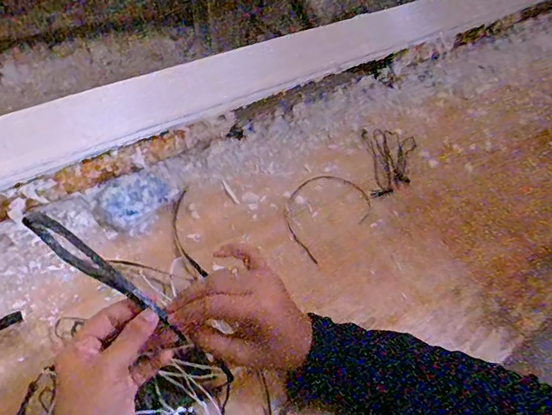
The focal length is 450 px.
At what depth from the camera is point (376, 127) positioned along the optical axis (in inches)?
28.76

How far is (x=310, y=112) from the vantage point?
2.384 ft

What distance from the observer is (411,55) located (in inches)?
33.93

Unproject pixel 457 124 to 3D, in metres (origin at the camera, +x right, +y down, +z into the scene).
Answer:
(0.305, -0.139, 0.757)

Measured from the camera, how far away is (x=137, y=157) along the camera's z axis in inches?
23.28

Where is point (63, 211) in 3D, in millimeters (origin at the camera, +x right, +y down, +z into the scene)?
(-253, 4, 537)

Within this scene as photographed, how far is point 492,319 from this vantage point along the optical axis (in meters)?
0.500

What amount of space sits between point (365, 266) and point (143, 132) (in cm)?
32.2

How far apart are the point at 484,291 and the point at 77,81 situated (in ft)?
7.081

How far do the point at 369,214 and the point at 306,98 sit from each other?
24.5 cm

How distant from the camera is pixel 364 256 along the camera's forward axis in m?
0.551

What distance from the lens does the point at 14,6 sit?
1.916 meters

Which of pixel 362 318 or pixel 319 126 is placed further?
pixel 319 126

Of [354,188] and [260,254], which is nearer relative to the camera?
[260,254]

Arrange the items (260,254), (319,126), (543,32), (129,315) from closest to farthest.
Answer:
(129,315)
(260,254)
(319,126)
(543,32)

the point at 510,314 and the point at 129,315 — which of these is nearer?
the point at 129,315

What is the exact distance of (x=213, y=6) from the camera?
2002 mm

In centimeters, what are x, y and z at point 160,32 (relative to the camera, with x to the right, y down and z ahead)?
(-54.6, -82.5, 213.0)

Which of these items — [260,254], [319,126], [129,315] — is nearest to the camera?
[129,315]

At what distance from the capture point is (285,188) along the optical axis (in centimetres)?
61.6

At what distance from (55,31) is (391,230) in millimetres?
2016

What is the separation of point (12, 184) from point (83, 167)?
7.9cm

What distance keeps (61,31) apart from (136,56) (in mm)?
339
